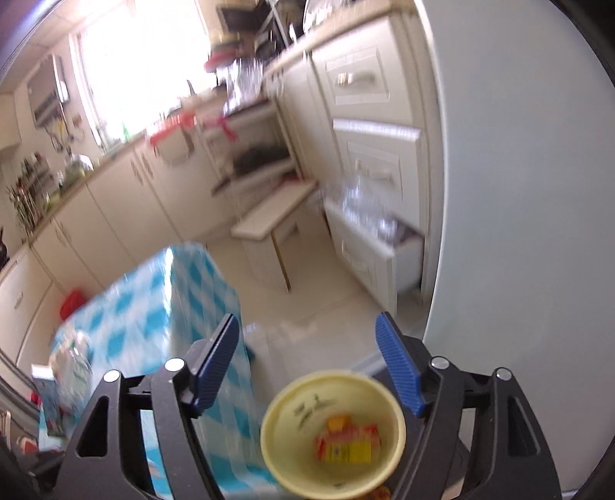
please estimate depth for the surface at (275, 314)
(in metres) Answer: Roughly 0.82 metres from the viewpoint.
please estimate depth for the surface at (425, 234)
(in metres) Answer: Roughly 0.48 metres from the viewpoint.
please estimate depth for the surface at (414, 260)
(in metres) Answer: Roughly 0.53 metres from the viewpoint.
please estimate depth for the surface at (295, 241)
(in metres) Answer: Roughly 1.12 metres from the viewpoint.
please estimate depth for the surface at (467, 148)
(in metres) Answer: Roughly 0.13 metres from the viewpoint.
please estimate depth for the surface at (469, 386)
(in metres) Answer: Roughly 0.06 metres from the viewpoint.
